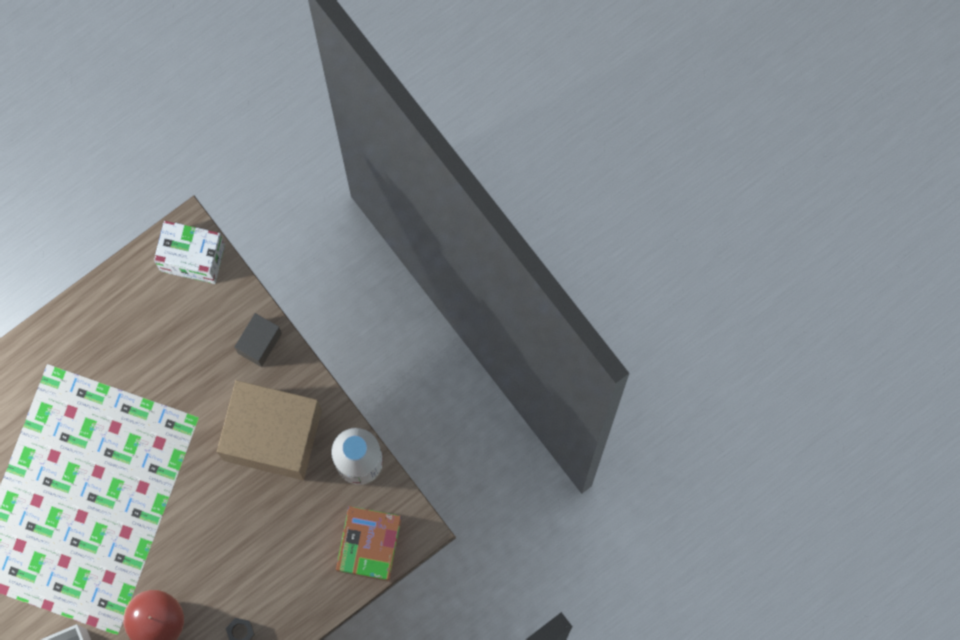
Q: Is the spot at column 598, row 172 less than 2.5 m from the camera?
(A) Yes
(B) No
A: (B)
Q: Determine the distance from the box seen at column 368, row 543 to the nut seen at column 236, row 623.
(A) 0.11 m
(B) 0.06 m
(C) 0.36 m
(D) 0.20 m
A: (D)
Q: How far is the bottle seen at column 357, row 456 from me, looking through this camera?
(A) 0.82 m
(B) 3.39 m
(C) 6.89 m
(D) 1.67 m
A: (B)
